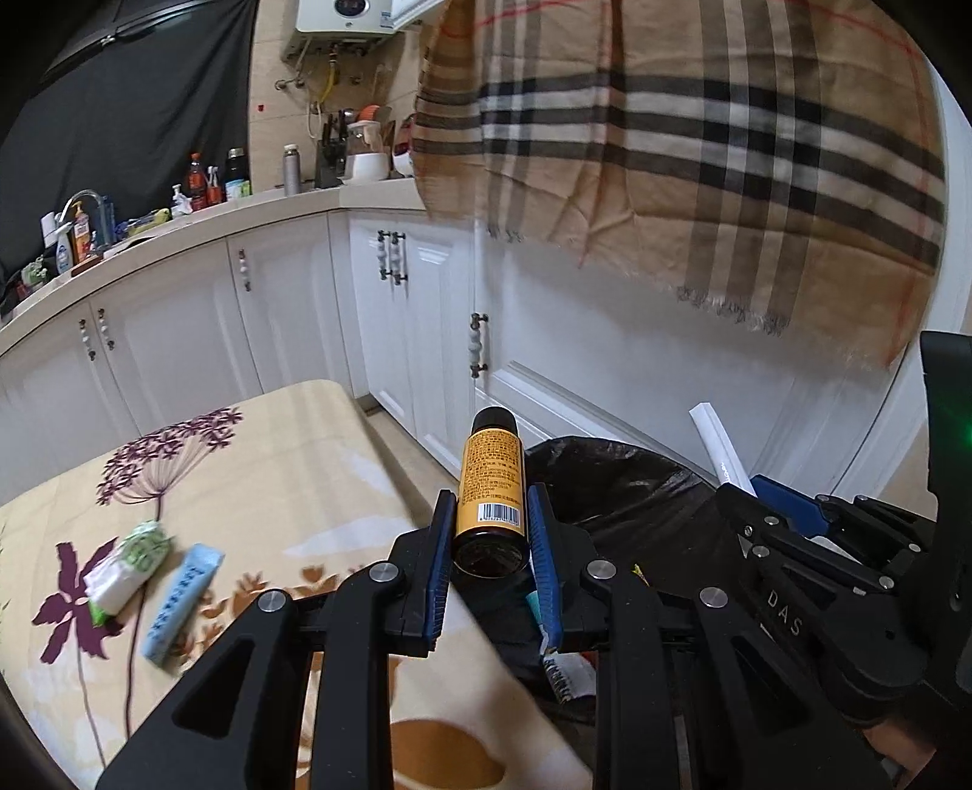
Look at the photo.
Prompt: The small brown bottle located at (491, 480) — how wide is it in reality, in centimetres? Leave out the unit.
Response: 2.1

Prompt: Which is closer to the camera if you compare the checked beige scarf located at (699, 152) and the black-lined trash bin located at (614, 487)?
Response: checked beige scarf

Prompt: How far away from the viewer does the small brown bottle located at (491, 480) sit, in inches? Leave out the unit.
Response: 4.6

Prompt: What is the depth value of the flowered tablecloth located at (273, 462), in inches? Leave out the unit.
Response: 9.0

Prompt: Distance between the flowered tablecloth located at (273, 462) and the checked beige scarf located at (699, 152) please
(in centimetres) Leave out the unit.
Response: 40.5

